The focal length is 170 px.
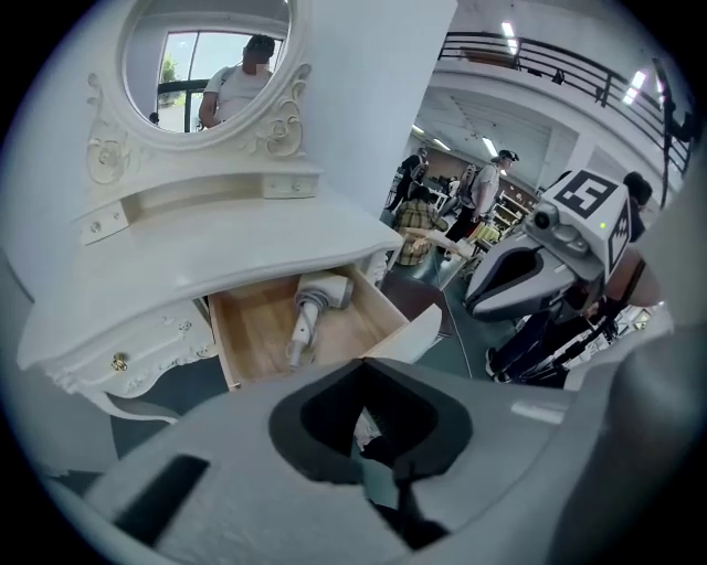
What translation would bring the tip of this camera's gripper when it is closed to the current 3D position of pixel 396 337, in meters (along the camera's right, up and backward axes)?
(0.057, -0.041, -0.160)

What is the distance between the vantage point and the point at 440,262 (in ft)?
7.672

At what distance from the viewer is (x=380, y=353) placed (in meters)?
0.240

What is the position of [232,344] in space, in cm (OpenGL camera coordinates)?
(-23.7, -12.1, -26.3)

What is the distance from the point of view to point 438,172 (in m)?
4.140

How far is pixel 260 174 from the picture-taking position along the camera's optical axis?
373mm

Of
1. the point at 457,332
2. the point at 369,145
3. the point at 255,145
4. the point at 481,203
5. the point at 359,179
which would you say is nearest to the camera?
the point at 255,145

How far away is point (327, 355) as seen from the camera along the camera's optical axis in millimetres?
309

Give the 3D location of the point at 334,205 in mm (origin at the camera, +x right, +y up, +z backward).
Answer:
(-76, 246, -511)

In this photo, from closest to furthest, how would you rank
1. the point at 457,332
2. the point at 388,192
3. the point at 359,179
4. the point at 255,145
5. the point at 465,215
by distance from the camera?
the point at 255,145 < the point at 359,179 < the point at 388,192 < the point at 457,332 < the point at 465,215

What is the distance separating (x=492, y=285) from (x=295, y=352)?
0.961 ft

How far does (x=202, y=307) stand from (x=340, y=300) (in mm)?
276

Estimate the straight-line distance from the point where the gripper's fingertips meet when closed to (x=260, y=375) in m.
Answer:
0.253

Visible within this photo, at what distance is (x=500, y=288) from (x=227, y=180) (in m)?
0.620

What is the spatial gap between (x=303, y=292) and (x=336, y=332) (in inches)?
4.41

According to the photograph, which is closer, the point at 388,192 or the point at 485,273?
the point at 485,273

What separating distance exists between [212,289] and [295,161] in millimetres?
499

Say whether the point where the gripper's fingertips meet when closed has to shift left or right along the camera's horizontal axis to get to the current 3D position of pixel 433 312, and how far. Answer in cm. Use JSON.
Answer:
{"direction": "right", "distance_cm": 15.5}

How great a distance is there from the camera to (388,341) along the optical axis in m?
0.260

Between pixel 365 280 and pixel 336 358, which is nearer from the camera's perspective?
pixel 336 358

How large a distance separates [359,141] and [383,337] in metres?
0.772

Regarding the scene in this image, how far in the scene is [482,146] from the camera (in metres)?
3.019

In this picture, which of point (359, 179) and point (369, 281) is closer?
point (369, 281)

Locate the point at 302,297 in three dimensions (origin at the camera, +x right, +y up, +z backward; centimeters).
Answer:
(-11.3, -3.3, -33.1)

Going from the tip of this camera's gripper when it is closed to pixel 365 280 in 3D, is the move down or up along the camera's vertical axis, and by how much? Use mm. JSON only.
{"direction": "up", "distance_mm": 55}

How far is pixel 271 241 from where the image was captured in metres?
0.302

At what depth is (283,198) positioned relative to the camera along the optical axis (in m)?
0.448
